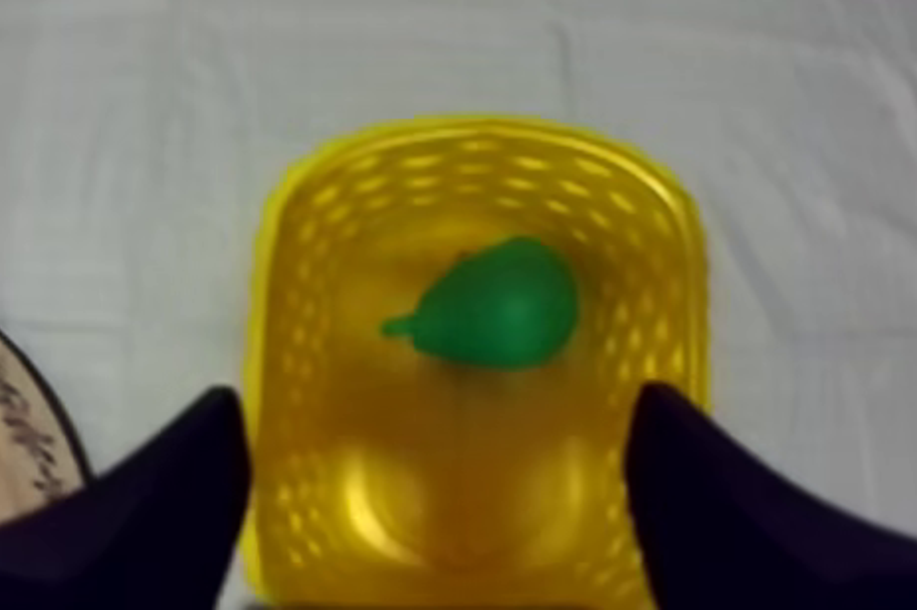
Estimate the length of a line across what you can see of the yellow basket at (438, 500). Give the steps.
Physical size ~ 17.5 cm
Edges: (247, 360), (705, 363)
Apparent size = sqrt((705 - 247)**2 + (363 - 360)**2) = 458 px
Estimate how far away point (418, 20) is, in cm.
42.2
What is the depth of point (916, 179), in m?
0.419
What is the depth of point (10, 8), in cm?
40.9
